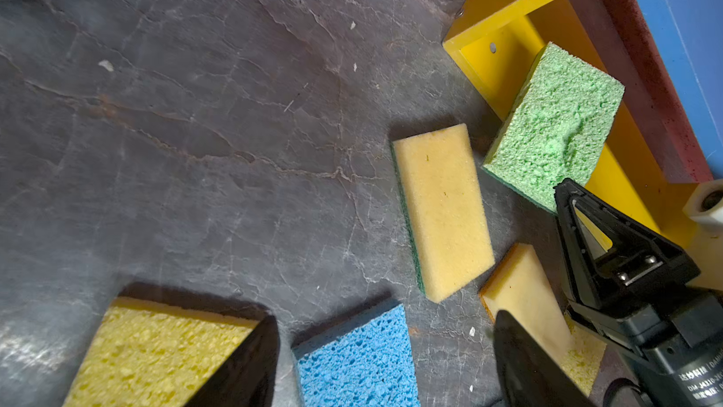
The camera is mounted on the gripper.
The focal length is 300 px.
If the image were rotated 180 degrees, which side of the green sponge seen at [553, 134] would the blue sponge seen at [356, 362] be on, left or right?
Answer:
Right.
If the robot exchanged the positions of the green sponge seen at [553, 134] and the blue sponge seen at [356, 362], would the green sponge seen at [553, 134] appear on the left or right of the blue sponge seen at [356, 362]?
Answer:
Left.
